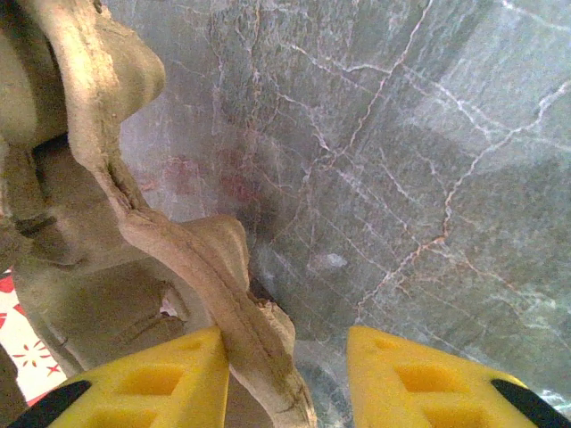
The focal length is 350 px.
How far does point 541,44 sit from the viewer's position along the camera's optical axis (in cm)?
6.4

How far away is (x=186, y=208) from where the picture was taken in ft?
0.590

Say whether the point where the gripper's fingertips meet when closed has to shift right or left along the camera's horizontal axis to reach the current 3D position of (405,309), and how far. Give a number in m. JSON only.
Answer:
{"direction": "right", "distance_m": 0.033}

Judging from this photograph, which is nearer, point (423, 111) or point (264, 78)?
point (423, 111)

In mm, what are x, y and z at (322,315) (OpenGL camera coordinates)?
(12, -38, -127)

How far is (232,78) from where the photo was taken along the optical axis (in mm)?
127

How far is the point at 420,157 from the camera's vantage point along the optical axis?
0.281ft

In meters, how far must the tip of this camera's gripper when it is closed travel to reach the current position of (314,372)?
0.057

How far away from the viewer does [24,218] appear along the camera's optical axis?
75 millimetres

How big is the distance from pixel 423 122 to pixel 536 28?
2.7 cm

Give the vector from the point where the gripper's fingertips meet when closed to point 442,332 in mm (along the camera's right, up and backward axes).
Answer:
(41, 2, -1)

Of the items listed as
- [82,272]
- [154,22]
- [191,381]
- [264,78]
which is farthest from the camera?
[154,22]

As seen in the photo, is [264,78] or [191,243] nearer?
[191,243]

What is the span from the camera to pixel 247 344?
0.281 ft

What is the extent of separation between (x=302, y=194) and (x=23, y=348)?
249mm

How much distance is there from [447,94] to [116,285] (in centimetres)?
9.6

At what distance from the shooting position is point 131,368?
6.9cm

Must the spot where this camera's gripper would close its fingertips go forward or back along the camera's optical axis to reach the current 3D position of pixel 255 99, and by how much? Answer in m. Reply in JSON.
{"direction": "forward", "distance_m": 0.028}

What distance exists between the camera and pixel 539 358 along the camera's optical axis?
79 millimetres

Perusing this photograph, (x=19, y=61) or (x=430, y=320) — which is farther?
(x=430, y=320)

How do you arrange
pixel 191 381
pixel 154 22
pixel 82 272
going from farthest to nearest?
pixel 154 22
pixel 82 272
pixel 191 381

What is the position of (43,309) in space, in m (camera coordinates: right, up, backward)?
(-0.061, -0.025, -0.086)

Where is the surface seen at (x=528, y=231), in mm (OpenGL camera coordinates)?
(51, -4, -73)

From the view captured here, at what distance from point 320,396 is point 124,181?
0.376 feet

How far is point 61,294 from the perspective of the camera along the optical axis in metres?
0.087

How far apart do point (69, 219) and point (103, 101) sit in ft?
0.099

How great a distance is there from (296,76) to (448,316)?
8.1cm
